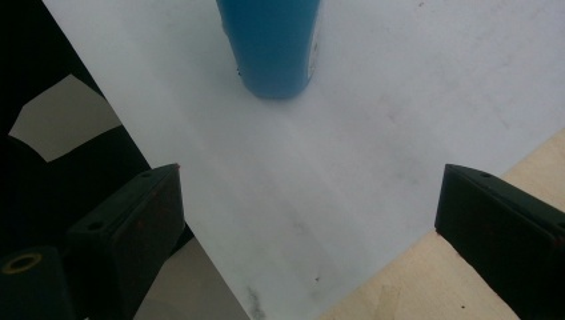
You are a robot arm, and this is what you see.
Question: Is the surface at (237, 288) out past 0.5m from the camera?
Answer: No

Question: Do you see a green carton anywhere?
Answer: No

Question: Where in the image do you see the sheet, and how far from the camera (in m)? Not visible? Then just say "skip".
Answer: (400, 100), 0.21m

